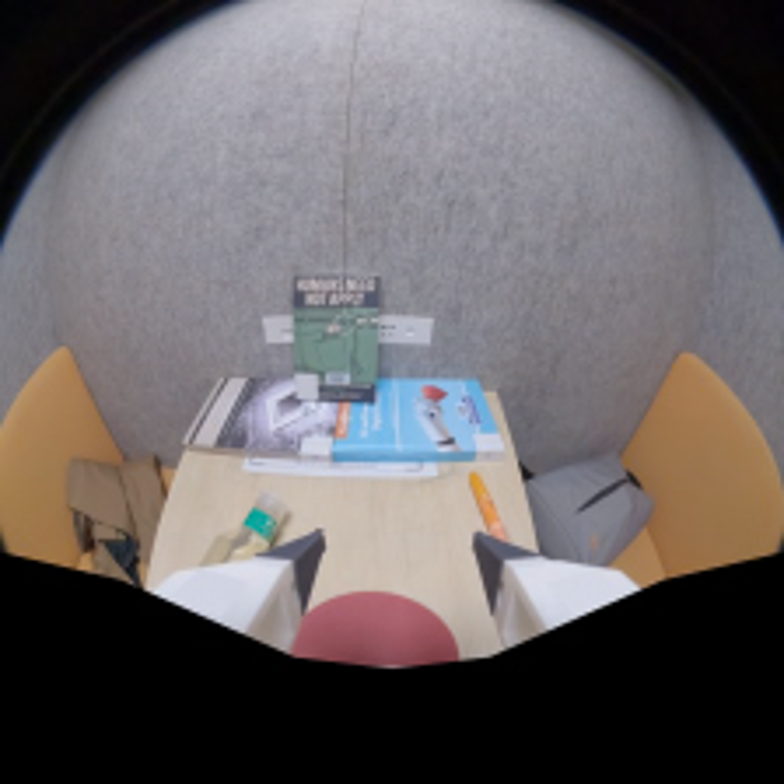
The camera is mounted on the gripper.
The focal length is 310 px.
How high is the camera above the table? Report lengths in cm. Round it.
35 centimeters

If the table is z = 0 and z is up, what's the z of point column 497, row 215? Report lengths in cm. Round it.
34 centimeters

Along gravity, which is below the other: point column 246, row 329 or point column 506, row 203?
point column 246, row 329

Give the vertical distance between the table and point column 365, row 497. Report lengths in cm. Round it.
0 centimeters

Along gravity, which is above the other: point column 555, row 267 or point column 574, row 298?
point column 555, row 267

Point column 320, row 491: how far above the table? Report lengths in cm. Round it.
0 centimeters

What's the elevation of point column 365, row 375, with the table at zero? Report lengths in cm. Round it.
7 centimeters

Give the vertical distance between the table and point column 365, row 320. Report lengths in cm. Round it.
16 centimeters

